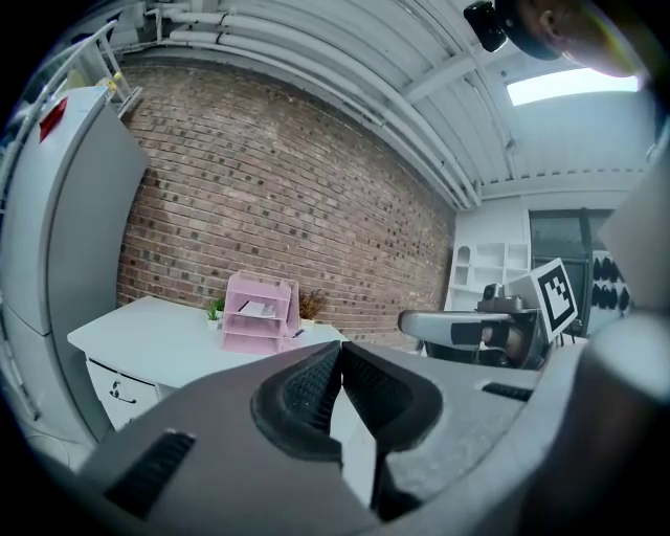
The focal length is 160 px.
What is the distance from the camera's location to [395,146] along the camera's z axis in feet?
4.492

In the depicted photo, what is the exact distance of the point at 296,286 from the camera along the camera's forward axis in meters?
0.855

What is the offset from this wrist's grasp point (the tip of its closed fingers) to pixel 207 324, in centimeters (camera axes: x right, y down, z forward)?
(-57.8, 21.1, 44.7)

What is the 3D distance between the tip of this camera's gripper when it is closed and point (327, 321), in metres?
1.084

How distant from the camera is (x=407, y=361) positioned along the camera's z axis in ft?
0.222

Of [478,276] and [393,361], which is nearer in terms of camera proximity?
[393,361]

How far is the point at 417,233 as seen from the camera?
161.2 cm

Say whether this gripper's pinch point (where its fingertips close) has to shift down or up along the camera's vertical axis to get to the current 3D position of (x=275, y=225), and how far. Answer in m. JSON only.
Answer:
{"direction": "up", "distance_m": 0.288}

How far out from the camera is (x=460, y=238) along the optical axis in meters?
2.081

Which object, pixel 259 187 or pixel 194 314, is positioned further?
pixel 259 187

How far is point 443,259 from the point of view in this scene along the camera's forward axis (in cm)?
197.3

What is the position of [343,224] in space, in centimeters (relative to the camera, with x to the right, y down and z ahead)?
(5.0, -29.4, 114.5)

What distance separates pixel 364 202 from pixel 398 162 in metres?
0.725

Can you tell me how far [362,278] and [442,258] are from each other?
4.739 feet

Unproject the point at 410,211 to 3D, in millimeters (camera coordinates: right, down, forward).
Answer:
(783, -555, 1543)

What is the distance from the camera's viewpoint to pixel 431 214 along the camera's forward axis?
176.9cm

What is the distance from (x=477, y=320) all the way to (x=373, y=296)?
50.04 inches

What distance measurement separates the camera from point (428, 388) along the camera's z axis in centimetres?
4.5

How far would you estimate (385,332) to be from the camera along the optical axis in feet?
4.766

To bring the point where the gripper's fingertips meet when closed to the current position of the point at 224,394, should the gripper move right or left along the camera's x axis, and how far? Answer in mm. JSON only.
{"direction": "left", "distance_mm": 50}

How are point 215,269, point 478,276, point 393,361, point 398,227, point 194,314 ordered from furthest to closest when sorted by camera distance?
point 478,276, point 398,227, point 215,269, point 194,314, point 393,361

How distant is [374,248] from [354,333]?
0.736 m

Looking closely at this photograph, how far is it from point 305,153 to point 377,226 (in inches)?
31.71

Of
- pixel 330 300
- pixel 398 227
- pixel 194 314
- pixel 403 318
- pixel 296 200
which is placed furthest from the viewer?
pixel 398 227

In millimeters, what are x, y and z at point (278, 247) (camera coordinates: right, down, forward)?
(-355, -102, 930)

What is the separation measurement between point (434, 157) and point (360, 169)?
2.895 feet

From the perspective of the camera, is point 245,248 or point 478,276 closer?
point 245,248
